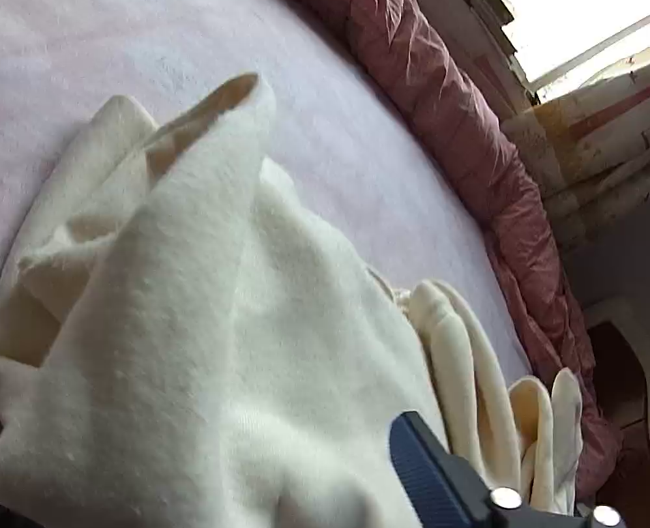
Pixel (x=269, y=225) vs pixel (x=450, y=49), which is nearer the lens? pixel (x=269, y=225)
Report the depth value at pixel (x=8, y=250). ~9 centimeters
Is pixel (x=384, y=270) nearer the camera than pixel (x=424, y=29), or is it the reverse? pixel (x=384, y=270)
For this image, determine the depth of pixel (x=41, y=156). ~11 centimeters
How far away does pixel (x=335, y=50) sit from the point where this was shot? ~68 centimeters
How far is pixel (x=335, y=50) located from pixel (x=41, y=156)? ~69 centimeters
